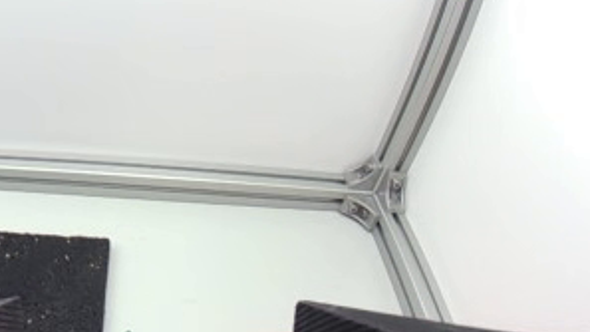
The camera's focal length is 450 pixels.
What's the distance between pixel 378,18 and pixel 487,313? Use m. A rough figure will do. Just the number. 0.35
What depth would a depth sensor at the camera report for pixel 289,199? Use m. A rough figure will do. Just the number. 0.62
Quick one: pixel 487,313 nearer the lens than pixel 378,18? yep
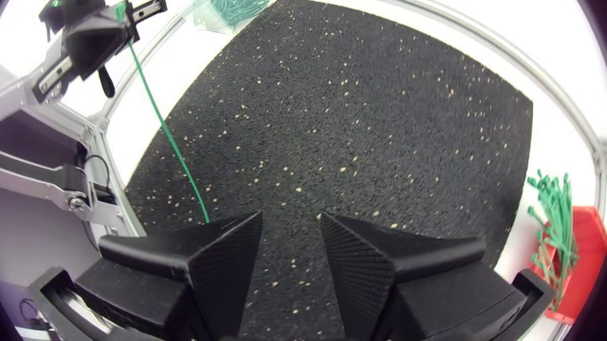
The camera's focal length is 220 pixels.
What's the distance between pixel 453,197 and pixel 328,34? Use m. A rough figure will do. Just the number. 0.33
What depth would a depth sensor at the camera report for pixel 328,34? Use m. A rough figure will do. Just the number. 0.33
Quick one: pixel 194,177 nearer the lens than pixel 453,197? nope
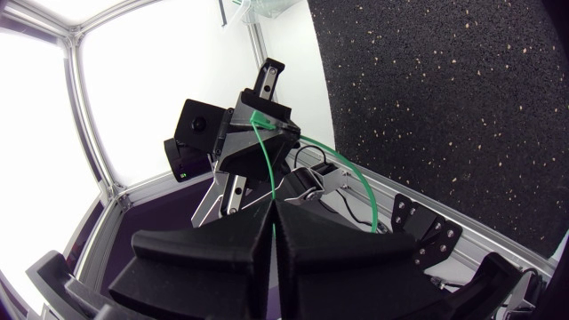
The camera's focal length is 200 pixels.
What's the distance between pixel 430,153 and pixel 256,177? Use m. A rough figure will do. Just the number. 0.29
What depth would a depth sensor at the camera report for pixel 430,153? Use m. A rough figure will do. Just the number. 0.26
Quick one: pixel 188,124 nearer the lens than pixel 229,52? yep
